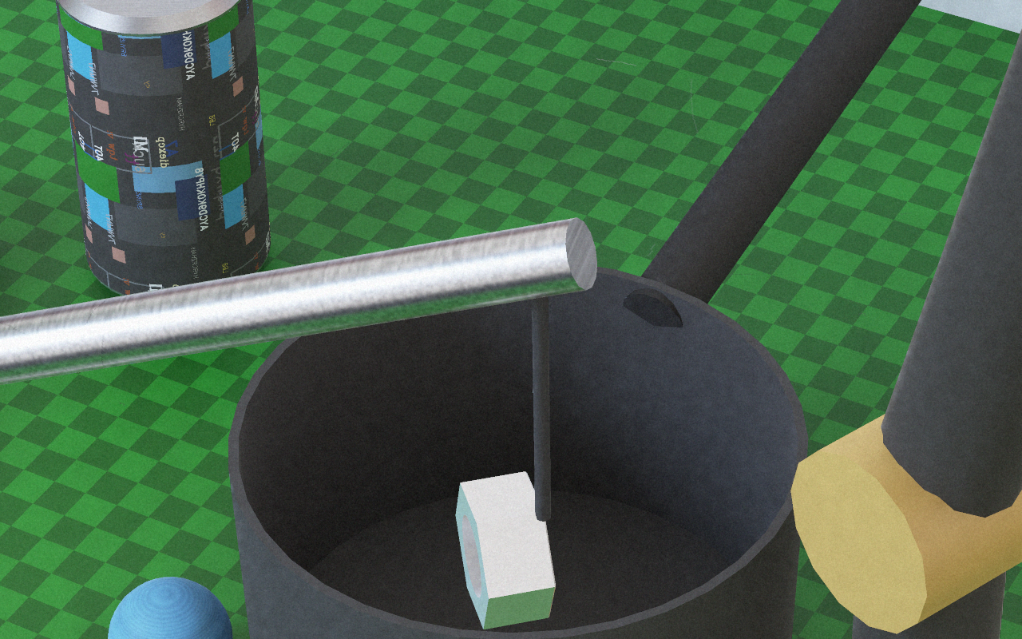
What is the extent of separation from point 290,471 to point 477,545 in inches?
15.62

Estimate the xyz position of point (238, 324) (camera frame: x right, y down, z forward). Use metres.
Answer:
(-0.052, 0.001, 0.650)

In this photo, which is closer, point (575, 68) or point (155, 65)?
point (155, 65)

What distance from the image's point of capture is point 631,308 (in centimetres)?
106.5

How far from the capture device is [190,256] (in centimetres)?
118.8

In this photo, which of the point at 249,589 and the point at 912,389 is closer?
the point at 912,389

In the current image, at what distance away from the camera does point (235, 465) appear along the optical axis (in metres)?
0.995

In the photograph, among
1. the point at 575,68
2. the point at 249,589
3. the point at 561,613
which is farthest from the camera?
the point at 575,68

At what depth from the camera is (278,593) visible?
3.196 ft

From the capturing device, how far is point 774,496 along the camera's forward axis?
3.428 ft

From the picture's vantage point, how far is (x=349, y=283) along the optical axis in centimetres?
63.9

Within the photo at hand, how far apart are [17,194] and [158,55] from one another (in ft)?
0.480

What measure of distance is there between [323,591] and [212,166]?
25.7 centimetres

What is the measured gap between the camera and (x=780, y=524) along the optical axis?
0.971m

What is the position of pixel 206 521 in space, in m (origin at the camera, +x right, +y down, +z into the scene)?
(-0.100, 0.066, 1.117)

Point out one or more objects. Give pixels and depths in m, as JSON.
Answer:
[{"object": "nut", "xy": [505, 550], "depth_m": 0.667}]

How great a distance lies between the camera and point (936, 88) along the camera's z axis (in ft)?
4.272

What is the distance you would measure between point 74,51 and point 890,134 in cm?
31.8
